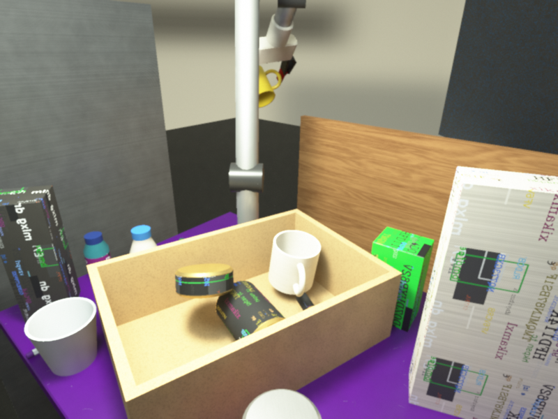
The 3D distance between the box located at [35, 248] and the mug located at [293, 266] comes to 15.5 in.
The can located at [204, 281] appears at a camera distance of 19.3 in.
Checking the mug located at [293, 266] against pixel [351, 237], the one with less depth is the mug located at [293, 266].
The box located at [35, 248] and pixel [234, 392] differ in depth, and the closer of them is pixel [234, 392].
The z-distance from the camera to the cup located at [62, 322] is 20.5 in.
